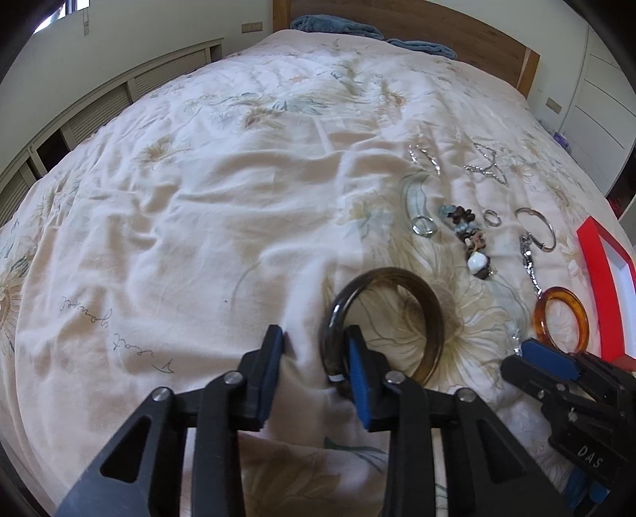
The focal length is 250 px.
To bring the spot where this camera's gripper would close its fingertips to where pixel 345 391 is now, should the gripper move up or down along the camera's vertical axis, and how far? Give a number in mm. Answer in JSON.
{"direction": "down", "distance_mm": 21}

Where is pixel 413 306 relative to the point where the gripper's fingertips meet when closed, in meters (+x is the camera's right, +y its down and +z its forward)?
(0.059, -0.012, 0.006)

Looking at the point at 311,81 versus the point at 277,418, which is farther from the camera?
the point at 311,81

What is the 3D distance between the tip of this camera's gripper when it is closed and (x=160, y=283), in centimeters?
10.2

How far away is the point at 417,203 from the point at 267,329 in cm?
15.1

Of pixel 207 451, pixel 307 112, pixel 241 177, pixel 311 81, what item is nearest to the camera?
pixel 207 451

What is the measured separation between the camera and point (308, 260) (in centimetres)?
13.5

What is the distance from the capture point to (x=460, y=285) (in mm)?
155

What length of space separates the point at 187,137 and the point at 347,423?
0.334m

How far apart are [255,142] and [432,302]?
199 millimetres

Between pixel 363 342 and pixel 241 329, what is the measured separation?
2.33 inches

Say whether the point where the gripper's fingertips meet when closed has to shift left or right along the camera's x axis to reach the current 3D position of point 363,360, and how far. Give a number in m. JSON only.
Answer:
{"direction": "right", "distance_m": 0.018}

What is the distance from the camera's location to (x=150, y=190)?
0.608ft

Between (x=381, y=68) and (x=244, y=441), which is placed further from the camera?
(x=381, y=68)

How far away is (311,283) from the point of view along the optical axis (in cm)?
12.6

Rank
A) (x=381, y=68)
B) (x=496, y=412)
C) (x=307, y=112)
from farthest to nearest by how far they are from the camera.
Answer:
(x=381, y=68)
(x=307, y=112)
(x=496, y=412)

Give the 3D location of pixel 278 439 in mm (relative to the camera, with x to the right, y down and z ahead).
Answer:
(-15, 70, 82)

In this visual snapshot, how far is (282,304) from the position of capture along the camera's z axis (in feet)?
0.398

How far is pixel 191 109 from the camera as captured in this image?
12.06 inches

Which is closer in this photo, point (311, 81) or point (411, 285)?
point (411, 285)

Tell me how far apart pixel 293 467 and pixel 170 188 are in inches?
8.92

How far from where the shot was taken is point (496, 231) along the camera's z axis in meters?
0.190

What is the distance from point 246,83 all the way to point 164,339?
54.2 cm

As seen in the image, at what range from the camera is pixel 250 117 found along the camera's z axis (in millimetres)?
233

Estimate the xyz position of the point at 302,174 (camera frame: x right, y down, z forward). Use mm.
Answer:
(-10, -74, 183)

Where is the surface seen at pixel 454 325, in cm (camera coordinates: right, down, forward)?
(9.1, 3.8, 13.7)

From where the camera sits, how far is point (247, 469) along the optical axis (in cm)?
7.0
